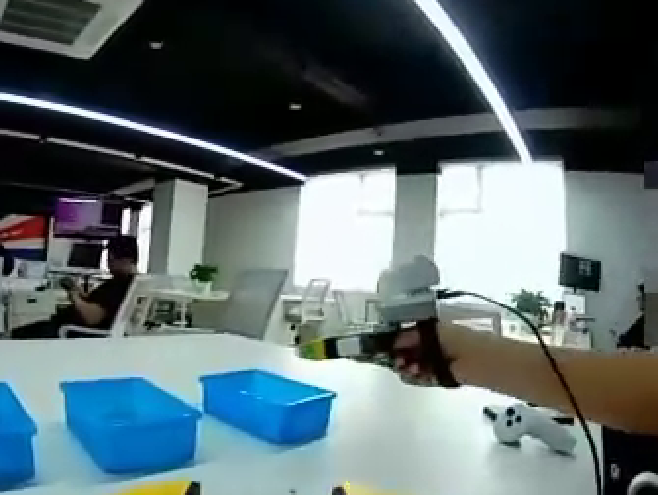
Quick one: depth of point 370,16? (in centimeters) about 252.3 centimeters
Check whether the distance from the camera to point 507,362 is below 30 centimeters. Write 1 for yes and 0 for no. 0
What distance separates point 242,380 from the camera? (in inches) about 24.6 inches
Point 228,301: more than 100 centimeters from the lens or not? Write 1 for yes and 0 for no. 1
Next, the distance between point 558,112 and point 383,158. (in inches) about 89.4 inches
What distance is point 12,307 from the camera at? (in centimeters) about 227.9 centimeters
